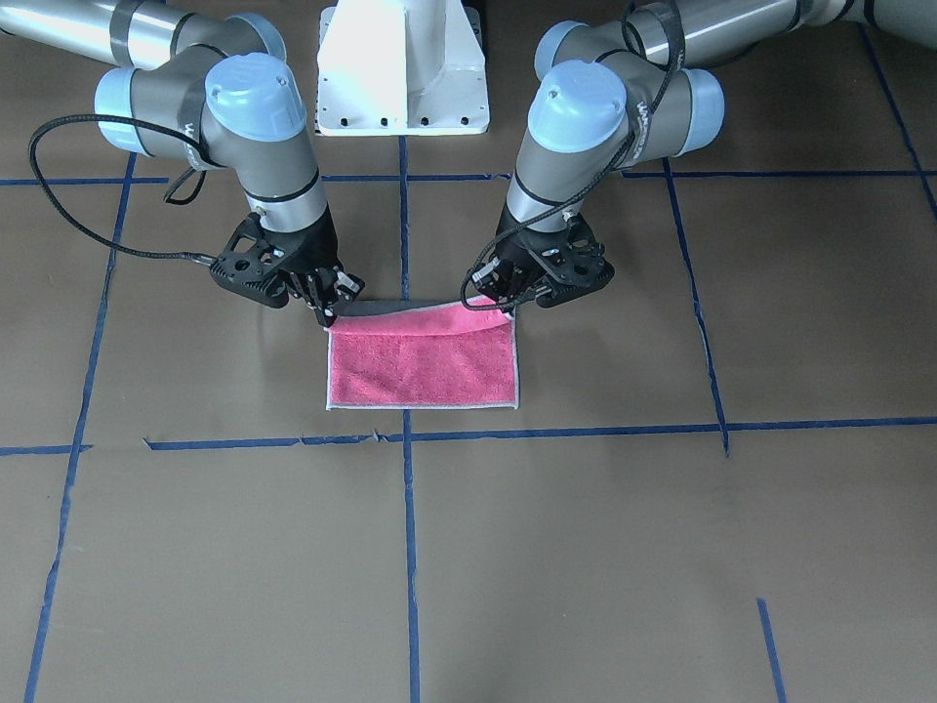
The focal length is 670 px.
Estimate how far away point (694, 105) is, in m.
0.617
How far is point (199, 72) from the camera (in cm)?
62.8
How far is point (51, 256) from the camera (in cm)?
91.8
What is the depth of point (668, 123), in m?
0.611
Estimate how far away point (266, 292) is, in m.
0.652
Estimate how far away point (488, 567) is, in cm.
77.9
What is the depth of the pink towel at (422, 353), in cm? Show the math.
True size ≈ 24.5 cm
Edge pixels: (327, 354), (516, 352)
Apparent size = √((516 − 327)² + (354 − 352)²) = 189 px
Distance = focal length × true size ÷ apparent size = 670 × 24.5 ÷ 189 = 86.9 cm
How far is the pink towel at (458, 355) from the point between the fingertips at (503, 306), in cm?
8.9
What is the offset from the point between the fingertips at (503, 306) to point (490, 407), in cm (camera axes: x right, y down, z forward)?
-1.6, 12.9, -0.2
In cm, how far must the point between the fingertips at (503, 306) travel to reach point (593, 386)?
15.9
